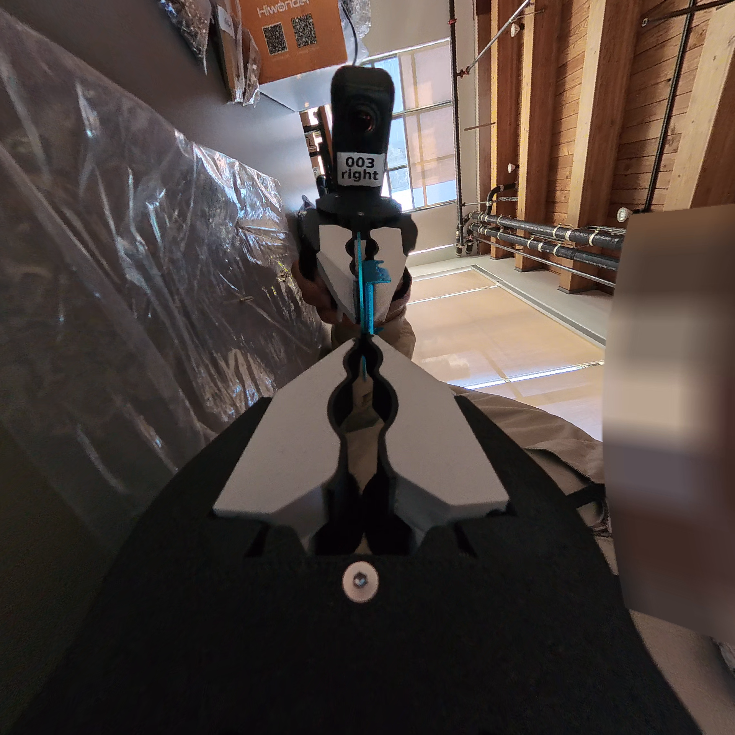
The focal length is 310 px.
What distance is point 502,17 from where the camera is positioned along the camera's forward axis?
13.248ft

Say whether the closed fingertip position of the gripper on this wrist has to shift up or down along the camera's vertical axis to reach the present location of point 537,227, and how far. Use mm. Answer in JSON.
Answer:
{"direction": "up", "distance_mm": 1637}

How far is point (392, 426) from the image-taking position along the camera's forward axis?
84 millimetres

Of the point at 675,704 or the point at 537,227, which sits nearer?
the point at 675,704

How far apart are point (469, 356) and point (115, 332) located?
127.08 inches

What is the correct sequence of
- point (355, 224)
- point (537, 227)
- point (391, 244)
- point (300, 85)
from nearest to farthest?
point (391, 244)
point (355, 224)
point (300, 85)
point (537, 227)

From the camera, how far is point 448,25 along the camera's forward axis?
462.6 cm

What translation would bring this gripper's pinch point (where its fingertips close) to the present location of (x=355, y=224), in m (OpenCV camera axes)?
(-0.010, -0.101, 0.097)

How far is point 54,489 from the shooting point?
6.4 cm

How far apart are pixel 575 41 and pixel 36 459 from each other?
5.28 metres

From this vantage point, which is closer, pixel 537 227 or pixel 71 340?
pixel 71 340

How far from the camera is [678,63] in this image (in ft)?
7.45

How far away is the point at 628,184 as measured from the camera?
298.2cm

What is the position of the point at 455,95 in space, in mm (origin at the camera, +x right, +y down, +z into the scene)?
(1387, -4276, 4848)

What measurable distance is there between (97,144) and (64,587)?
9.7 centimetres

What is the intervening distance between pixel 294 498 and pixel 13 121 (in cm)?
8.8

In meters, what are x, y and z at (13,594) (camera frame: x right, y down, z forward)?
(-0.063, 0.040, 0.055)

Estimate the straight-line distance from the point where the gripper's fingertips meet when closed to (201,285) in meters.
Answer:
0.08

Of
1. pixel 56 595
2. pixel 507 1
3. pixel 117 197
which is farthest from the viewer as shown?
pixel 507 1

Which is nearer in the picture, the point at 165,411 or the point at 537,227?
the point at 165,411

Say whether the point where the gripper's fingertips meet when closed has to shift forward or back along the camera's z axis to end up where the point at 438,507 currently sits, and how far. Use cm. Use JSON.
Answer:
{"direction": "back", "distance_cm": 8.7}

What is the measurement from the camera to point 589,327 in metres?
2.95

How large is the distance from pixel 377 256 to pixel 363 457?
0.28 metres

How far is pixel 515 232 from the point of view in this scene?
14.878 feet

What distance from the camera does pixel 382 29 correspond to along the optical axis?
456.9cm

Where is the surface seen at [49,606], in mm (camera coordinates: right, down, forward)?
(-61, 46, 60)

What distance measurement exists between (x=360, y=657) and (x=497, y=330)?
12.191 feet
